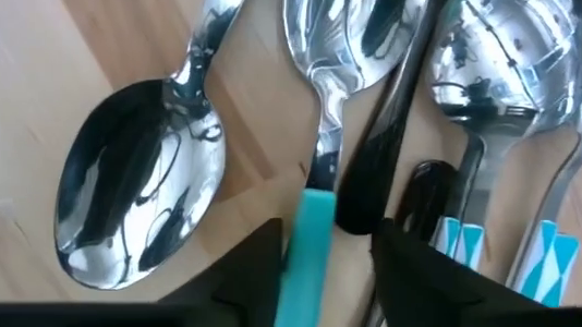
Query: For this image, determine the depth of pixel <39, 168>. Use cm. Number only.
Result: 10.0
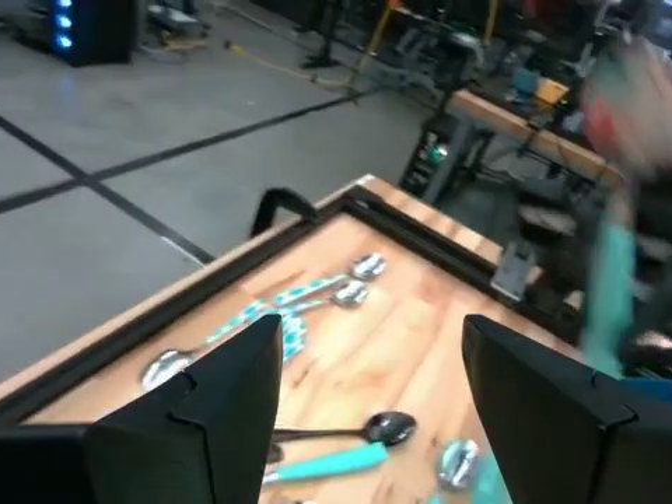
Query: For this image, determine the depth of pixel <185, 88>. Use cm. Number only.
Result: 319.3
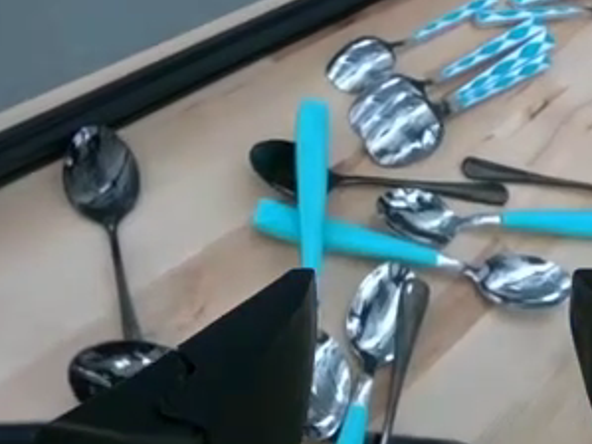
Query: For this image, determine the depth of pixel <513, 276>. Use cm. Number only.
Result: 37.0
